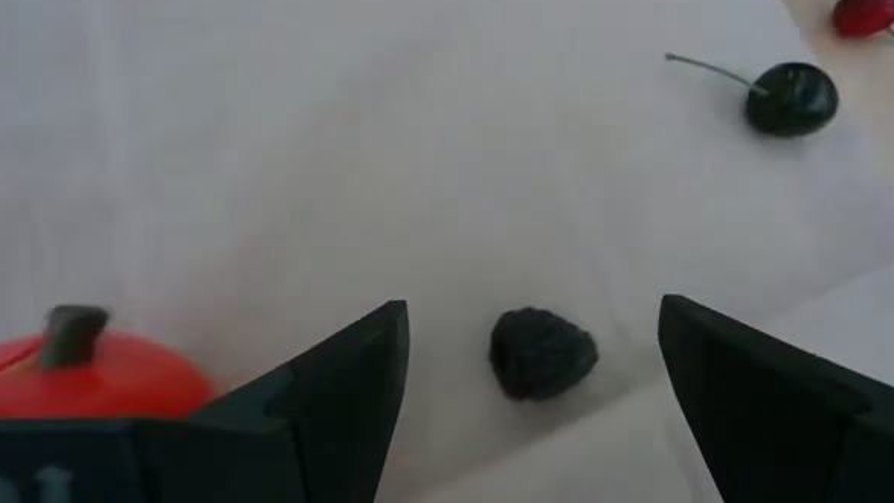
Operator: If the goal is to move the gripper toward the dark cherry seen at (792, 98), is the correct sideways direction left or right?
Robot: Right.
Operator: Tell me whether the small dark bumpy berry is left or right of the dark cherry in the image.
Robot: Left.
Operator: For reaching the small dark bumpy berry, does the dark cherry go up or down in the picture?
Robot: Down.
